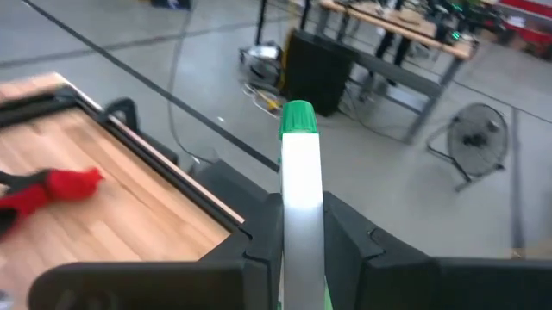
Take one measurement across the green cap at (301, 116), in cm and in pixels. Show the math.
Physical span ≈ 1.4 cm
Endpoints: (280, 120), (315, 115)
Apparent span = √((315 − 280)² + (120 − 115)²) = 35 px
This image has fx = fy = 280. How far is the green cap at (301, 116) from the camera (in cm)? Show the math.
Depth = focal length × physical span / apparent span = 280 × 1.4 / 35 = 11.2 cm
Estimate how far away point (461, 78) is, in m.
4.151
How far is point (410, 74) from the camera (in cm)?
230.0
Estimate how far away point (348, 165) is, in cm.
213.5
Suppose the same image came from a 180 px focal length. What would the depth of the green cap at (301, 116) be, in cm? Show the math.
Depth = focal length × physical span / apparent span = 180 × 1.4 / 35 = 7.2 cm
